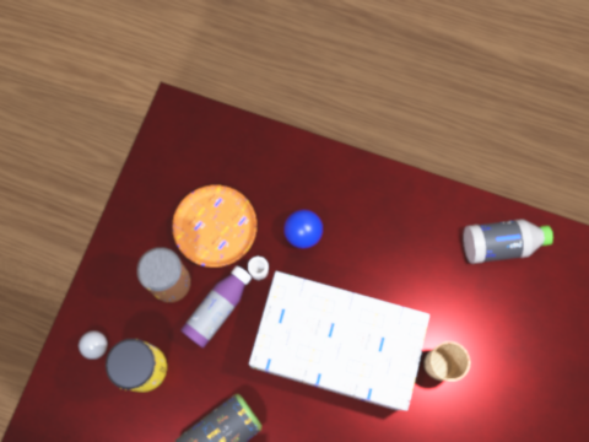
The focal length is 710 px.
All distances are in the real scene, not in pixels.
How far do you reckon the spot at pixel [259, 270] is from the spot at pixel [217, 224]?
Roughly 10.8 cm.
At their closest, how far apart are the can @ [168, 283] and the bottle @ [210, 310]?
Roughly 3.4 cm.
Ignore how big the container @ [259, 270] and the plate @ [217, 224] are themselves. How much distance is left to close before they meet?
Roughly 1.9 cm.
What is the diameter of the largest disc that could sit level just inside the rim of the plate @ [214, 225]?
Roughly 13.6 cm.
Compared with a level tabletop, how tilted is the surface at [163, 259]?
Roughly 0°.
